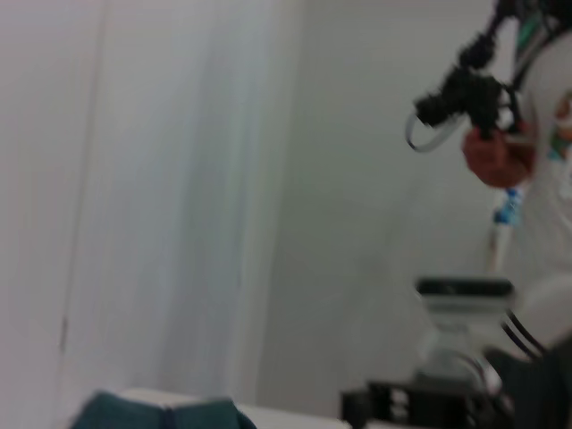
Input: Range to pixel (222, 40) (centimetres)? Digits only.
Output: 109.9
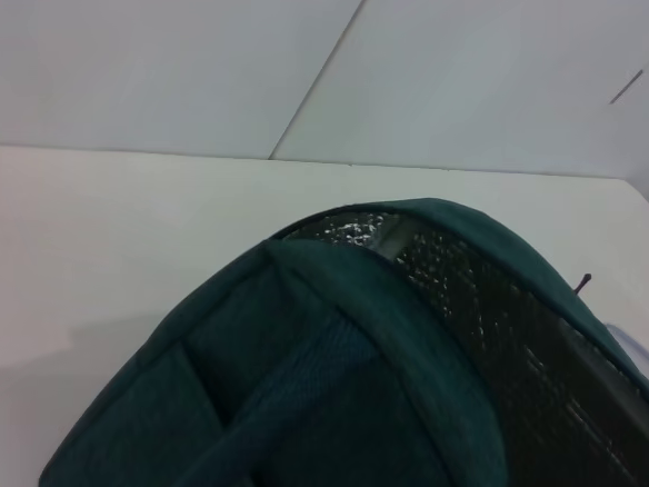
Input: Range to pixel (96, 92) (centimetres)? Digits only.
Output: 39.2
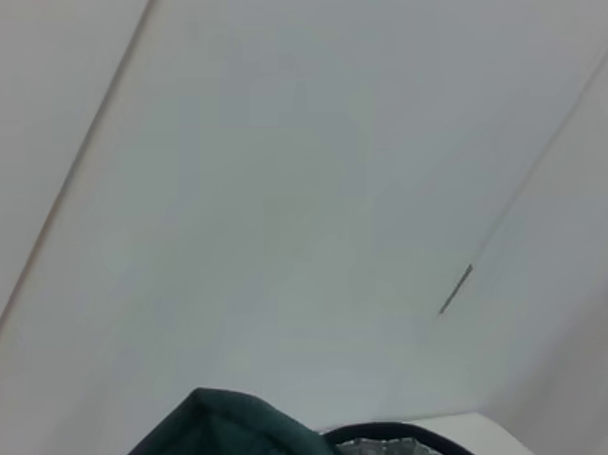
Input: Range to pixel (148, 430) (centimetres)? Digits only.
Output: 51.2
